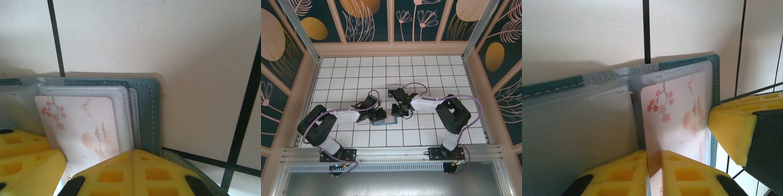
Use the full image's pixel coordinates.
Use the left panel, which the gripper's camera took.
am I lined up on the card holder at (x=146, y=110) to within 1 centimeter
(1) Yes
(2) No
2
